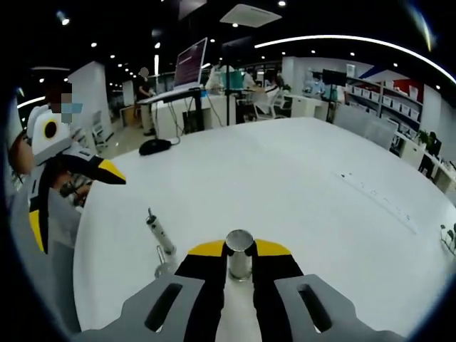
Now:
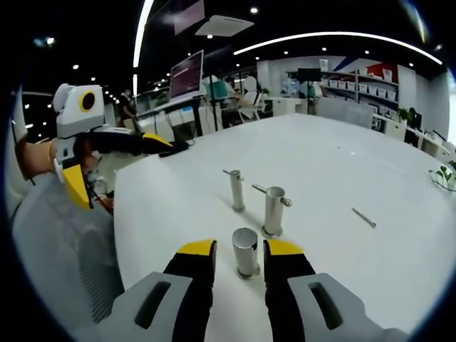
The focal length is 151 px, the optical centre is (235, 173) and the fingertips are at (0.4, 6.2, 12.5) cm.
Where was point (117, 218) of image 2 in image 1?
[83, 217]
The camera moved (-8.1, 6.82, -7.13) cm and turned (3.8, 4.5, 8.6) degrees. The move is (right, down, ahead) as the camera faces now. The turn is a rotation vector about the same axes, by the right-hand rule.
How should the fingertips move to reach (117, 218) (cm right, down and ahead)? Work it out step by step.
Same point in image 1: (83, 217)
Lens distortion: too large to triangulate
Depth by eye: about 21.1 cm
Right of the camera: about -22.2 cm
Down from the camera: about 8.4 cm
Offset = (right, down, depth) - fingertips = (-22.2, 8.4, 21.1) - (0.4, 6.2, 12.5) = (-22.6, 2.2, 8.6) cm
Between the fingers? no
